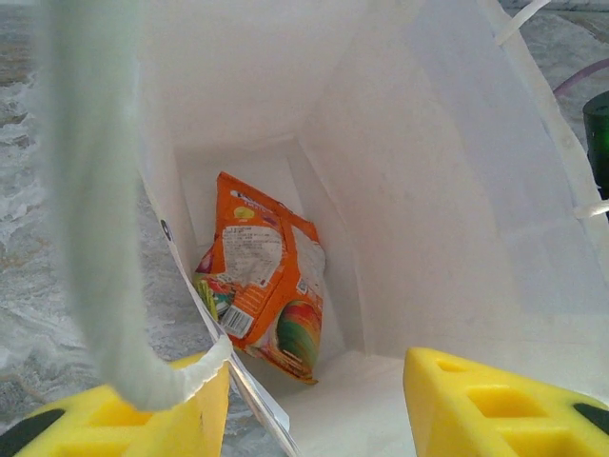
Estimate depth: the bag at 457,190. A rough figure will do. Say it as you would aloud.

twenty-one centimetres

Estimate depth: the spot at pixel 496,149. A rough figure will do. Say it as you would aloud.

eighteen centimetres

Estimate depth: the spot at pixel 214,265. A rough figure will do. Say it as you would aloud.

thirty-one centimetres

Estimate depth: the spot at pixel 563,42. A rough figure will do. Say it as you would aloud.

fifty-nine centimetres

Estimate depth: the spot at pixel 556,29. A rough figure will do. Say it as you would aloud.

fifty-nine centimetres

